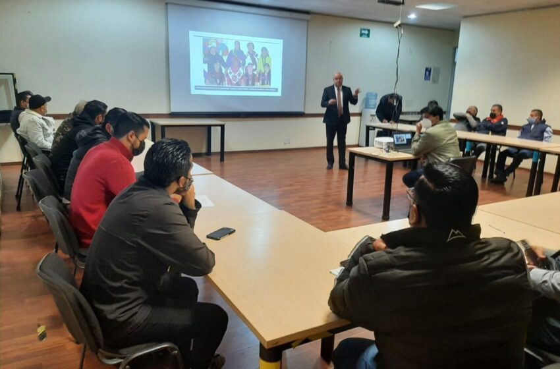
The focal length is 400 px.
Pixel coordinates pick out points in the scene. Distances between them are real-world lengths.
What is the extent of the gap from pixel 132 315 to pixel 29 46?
20.1ft

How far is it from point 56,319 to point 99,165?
1.00 metres

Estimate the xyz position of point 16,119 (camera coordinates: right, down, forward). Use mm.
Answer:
(-3171, -780, 4836)

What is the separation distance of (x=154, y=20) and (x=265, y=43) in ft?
6.89

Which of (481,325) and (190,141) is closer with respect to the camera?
(481,325)

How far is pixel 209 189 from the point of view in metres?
2.77

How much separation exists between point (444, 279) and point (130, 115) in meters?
1.92

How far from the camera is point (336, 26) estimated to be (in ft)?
27.7

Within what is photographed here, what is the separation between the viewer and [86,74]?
254 inches

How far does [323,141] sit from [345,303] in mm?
7986

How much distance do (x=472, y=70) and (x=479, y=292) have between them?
8.32 m

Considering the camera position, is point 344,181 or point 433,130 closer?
point 433,130

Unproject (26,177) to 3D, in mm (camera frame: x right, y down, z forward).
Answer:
(-1557, -42, 2467)

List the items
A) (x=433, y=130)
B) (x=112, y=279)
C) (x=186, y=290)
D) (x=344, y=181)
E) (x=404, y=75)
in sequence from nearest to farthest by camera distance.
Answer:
(x=112, y=279), (x=186, y=290), (x=433, y=130), (x=344, y=181), (x=404, y=75)

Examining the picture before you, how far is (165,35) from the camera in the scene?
6914 millimetres

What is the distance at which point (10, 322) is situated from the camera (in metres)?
2.31

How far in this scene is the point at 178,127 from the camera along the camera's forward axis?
7.31m

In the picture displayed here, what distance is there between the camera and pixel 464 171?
1.13 metres

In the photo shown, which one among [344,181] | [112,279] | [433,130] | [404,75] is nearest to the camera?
[112,279]

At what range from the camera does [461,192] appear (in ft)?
3.43

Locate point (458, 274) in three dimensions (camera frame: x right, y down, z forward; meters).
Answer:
(0.45, 0.23, 1.01)

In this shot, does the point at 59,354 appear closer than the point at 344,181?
Yes

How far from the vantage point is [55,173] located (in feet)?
11.6
